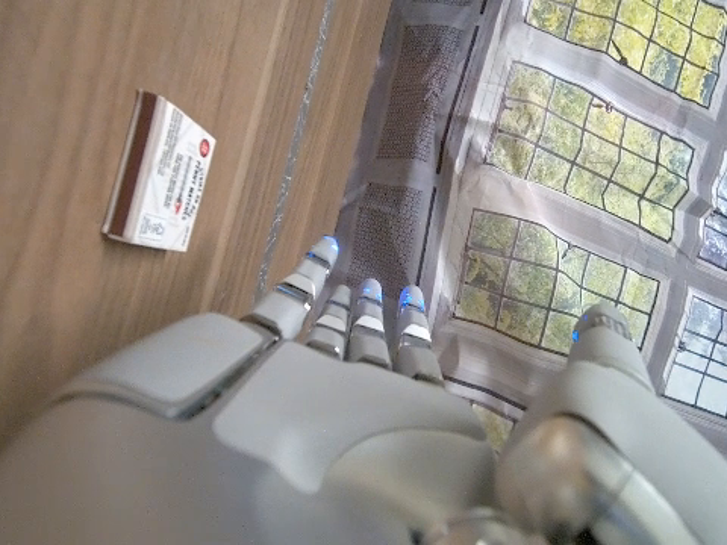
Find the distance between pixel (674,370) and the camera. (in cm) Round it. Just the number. 49
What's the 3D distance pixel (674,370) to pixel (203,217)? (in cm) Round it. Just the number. 69
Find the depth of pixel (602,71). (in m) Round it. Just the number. 0.50
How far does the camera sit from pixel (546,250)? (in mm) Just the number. 463
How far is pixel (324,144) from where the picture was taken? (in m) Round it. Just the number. 0.40
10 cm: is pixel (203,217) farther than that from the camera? Yes
